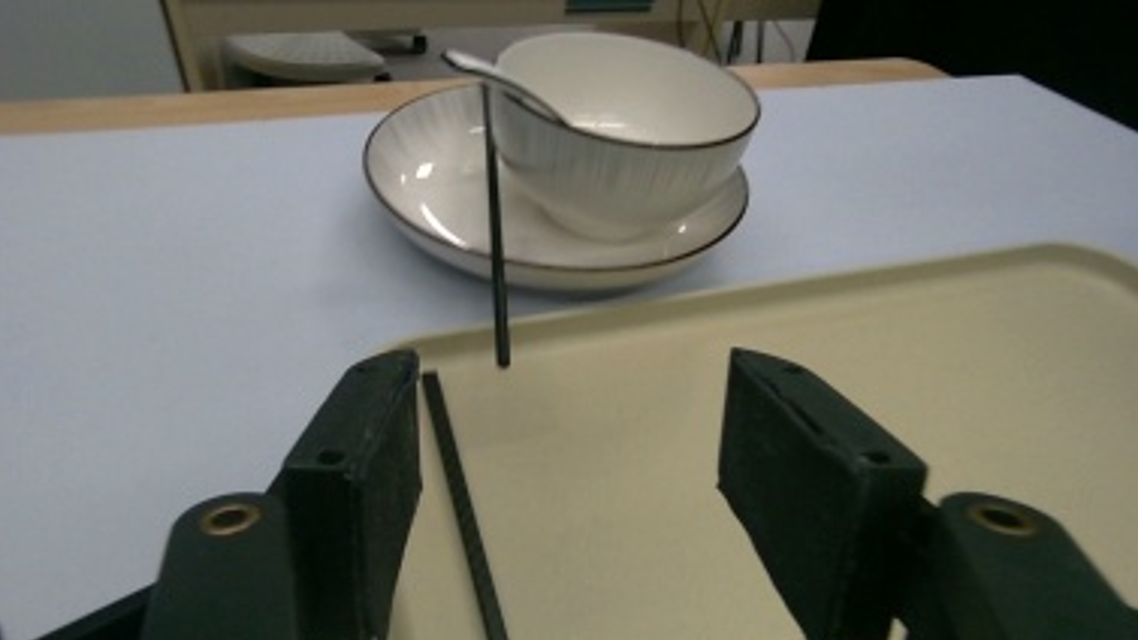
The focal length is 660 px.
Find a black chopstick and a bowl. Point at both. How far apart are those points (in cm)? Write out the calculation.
Black chopstick: pixel (487, 134), depth ≈ 28.2 cm
Bowl: pixel (623, 170), depth ≈ 24.7 cm
Difference across the image ≈ 5.8 cm
Depth difference = 28.2 - 24.7 = 3.5 cm
Straight-line distance = √(difference across the image² + depth difference²) = √(5.8² + 3.5²) = 6.8 cm
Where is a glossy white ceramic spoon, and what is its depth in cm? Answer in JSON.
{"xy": [463, 61], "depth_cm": 23.3}
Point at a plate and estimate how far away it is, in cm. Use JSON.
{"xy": [427, 149], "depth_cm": 34.3}
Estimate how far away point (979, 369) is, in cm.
26.7
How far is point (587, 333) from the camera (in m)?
0.26
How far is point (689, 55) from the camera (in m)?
0.31
